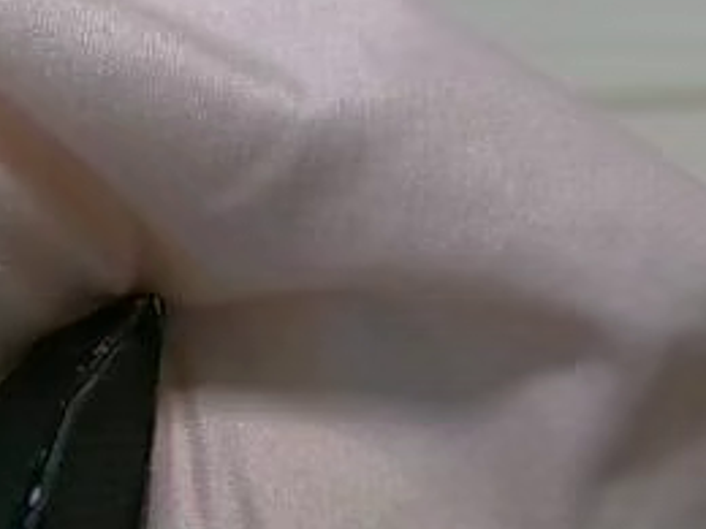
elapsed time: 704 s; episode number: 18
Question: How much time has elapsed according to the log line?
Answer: The elapsed time is 704 s.

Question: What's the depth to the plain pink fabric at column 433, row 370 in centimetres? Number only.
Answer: 11

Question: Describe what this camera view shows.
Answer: Pale pinkish fabric with soft folds and shadows fills most of the view. A dark, pointed gripper finger reaches in from the lower left, and a plain pale greenish-grey surface shows in the upper right corner.

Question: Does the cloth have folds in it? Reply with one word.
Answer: Yes

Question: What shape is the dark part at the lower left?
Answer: A tapered wedge with a pointed tip

